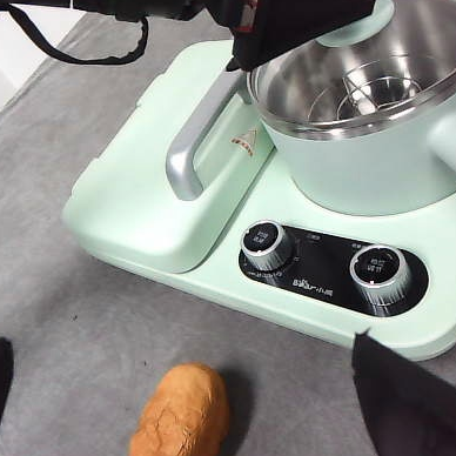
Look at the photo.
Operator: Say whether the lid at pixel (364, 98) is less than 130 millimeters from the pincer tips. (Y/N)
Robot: N.
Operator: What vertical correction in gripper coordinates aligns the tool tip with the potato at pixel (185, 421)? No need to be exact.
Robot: 18 centimeters down.
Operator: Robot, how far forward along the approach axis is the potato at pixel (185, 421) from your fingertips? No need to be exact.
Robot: Approx. 18 centimeters.
